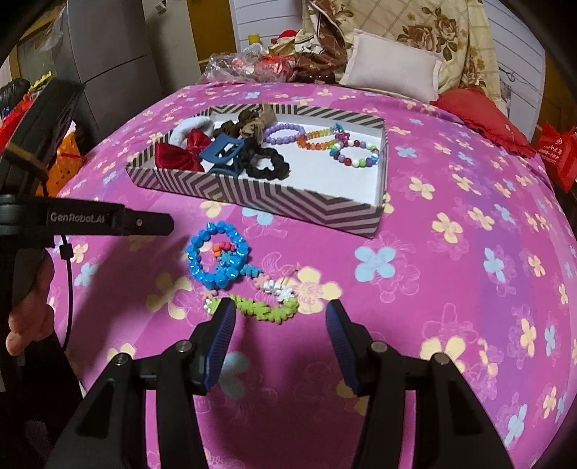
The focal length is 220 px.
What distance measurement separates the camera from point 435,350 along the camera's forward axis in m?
0.115

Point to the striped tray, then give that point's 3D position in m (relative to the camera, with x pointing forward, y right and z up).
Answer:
[289,202], at (0.184, 0.009, 0.037)

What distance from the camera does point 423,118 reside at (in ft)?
1.251

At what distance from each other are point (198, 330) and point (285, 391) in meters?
0.070

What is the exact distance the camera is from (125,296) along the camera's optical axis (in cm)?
16.5

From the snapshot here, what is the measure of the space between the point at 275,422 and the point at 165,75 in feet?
6.834

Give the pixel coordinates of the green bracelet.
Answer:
(267,310)

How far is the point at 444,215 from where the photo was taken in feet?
0.624

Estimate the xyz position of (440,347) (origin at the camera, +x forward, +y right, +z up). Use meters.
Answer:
(0.114, 0.117, -0.073)

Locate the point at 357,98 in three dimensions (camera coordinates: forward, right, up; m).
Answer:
(0.404, 0.184, 0.345)

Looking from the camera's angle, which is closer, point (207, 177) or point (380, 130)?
point (207, 177)

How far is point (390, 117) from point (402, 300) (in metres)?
0.414

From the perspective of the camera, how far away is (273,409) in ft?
0.354

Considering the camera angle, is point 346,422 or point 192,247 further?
point 192,247

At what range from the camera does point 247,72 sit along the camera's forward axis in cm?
74.3

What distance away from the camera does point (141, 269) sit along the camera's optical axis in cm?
18.3

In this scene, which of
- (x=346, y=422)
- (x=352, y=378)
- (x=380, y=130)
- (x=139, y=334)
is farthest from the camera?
(x=380, y=130)

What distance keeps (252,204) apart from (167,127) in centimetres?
43.6

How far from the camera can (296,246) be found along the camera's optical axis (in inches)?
7.19
